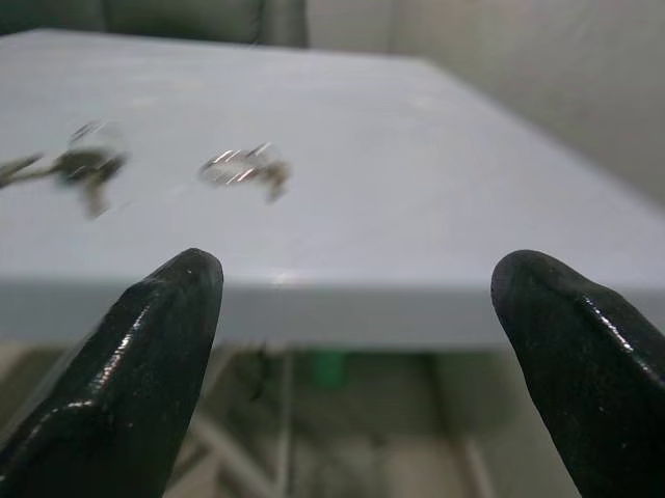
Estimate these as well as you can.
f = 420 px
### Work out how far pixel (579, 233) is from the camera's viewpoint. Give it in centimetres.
It's about 25.8 cm away.

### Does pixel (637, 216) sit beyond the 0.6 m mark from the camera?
No.

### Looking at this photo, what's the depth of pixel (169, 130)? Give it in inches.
Its depth is about 13.9 in.

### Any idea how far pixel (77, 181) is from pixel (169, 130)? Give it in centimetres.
Estimated: 11.3 cm.

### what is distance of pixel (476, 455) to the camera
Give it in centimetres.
About 77.2 cm.

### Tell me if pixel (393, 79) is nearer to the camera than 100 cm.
Yes.

